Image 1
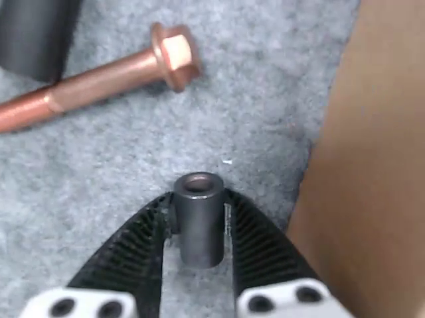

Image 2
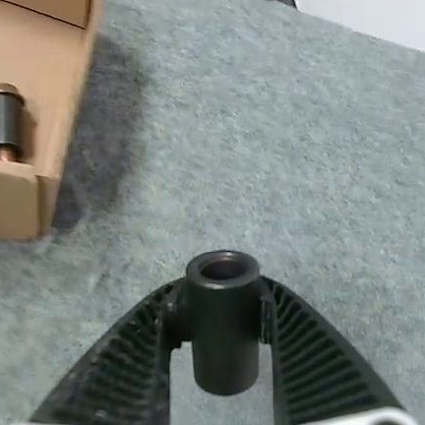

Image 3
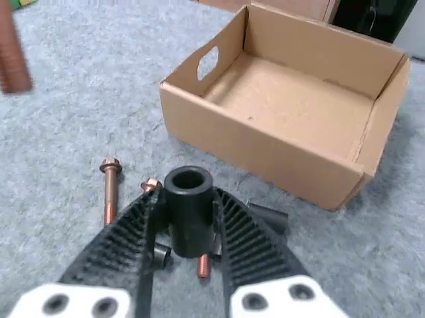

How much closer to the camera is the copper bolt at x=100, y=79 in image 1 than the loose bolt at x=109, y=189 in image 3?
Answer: 18.6 centimetres
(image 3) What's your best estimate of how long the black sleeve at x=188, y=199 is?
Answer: 4.2 centimetres
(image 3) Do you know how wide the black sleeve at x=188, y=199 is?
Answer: 1.8 centimetres
